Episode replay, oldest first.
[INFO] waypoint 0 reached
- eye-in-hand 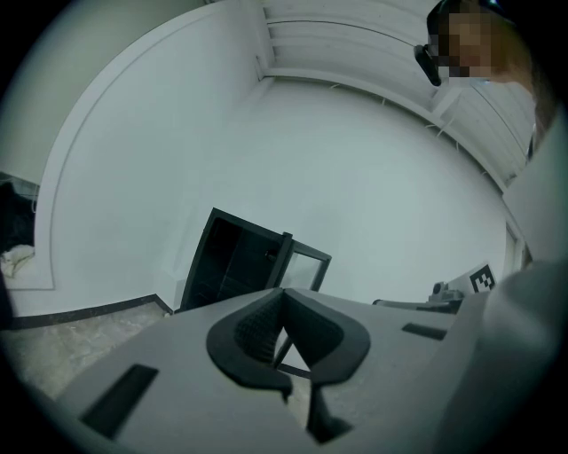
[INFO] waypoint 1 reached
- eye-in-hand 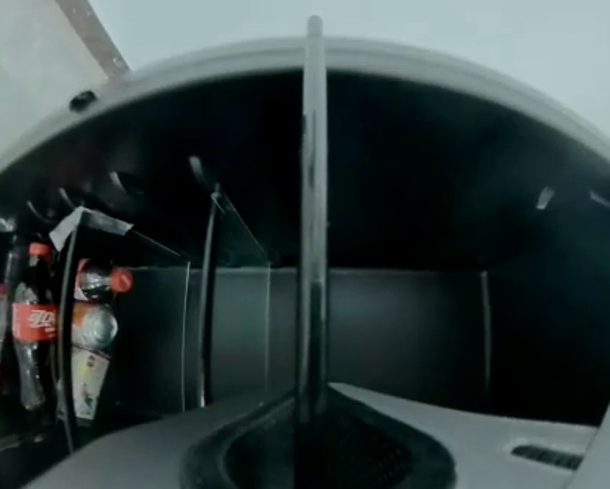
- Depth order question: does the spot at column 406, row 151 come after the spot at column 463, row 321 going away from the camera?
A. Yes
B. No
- B. No
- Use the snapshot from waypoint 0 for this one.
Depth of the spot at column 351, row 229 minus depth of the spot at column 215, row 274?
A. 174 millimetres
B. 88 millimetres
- A. 174 millimetres
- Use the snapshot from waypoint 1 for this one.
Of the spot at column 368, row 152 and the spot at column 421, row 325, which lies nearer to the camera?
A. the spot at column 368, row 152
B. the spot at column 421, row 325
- A. the spot at column 368, row 152
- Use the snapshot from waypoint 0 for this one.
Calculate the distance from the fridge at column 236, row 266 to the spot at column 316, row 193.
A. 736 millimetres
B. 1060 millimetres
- A. 736 millimetres
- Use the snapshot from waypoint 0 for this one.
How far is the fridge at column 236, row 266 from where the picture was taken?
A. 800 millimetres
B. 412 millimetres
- A. 800 millimetres
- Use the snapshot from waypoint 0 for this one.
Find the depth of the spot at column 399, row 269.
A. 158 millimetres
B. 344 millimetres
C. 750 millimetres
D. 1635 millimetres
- C. 750 millimetres
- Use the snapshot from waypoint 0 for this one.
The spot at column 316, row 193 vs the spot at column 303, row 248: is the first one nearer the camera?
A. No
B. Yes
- A. No
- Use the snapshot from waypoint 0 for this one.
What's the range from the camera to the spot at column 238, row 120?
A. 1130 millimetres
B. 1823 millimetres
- A. 1130 millimetres
